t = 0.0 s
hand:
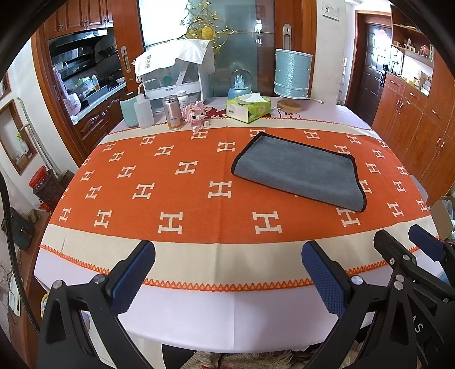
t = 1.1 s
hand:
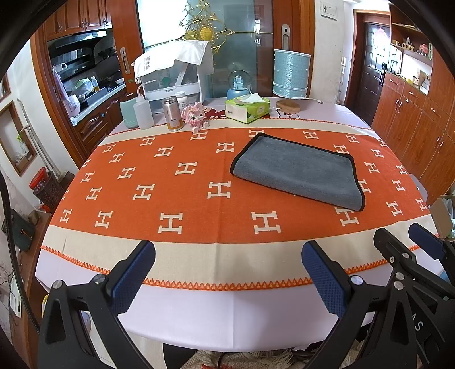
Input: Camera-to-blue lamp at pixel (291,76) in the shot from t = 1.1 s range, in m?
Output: Approx. 0.481 m
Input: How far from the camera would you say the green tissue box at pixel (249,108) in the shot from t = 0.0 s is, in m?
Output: Approx. 0.491 m
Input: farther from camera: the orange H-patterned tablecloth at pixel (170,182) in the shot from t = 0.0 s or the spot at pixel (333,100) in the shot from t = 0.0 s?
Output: The spot at pixel (333,100) in the shot from t = 0.0 s
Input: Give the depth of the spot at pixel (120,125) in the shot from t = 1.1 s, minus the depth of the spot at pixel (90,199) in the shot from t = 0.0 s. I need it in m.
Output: 0.294 m
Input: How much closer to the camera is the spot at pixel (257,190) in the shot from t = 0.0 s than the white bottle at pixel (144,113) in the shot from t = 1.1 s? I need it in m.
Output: 0.195 m
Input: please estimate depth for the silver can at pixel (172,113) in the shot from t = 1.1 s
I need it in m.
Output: Approx. 0.498 m
